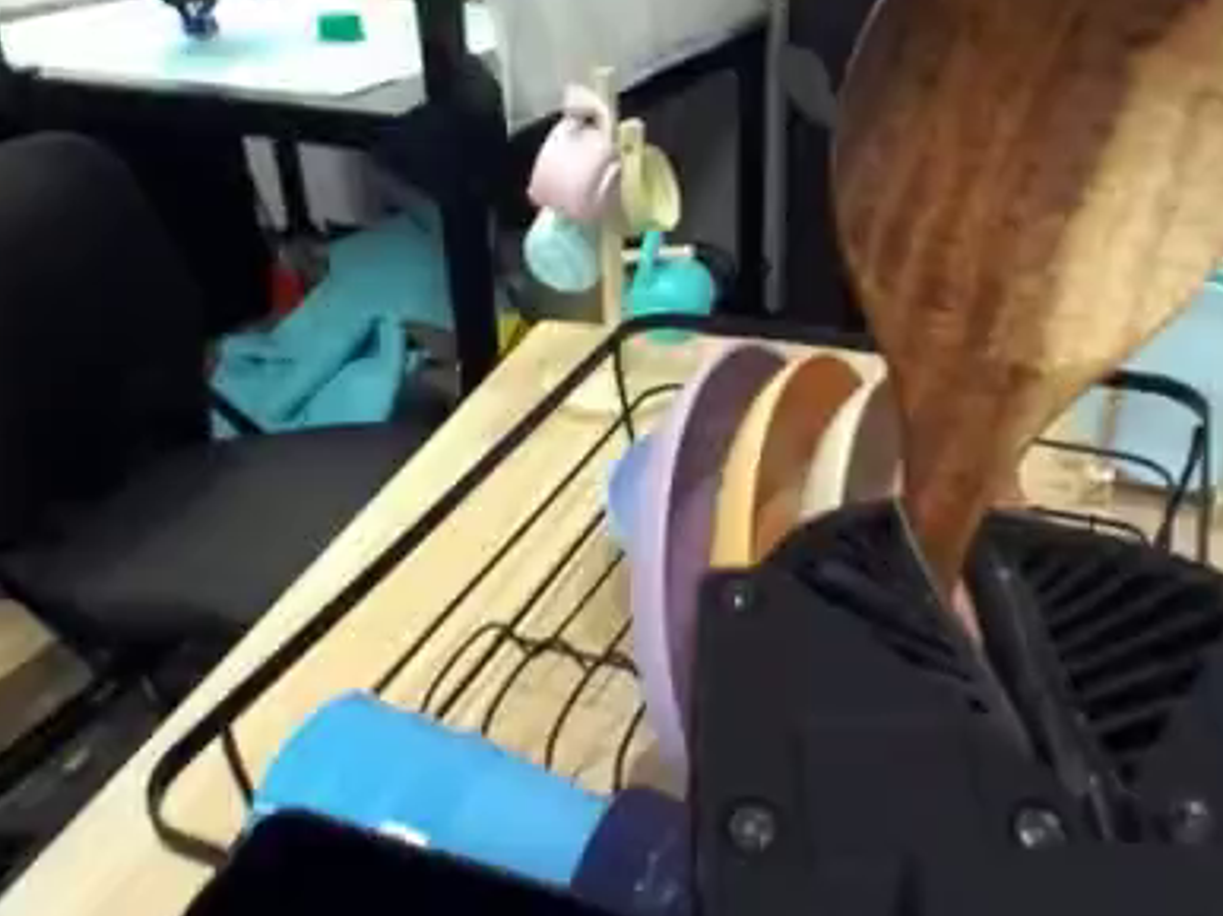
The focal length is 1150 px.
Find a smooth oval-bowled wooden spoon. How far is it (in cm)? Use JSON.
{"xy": [1053, 99], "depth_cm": 18.1}
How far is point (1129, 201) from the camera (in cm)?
18.2
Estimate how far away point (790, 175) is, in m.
2.487
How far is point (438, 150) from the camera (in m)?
1.445
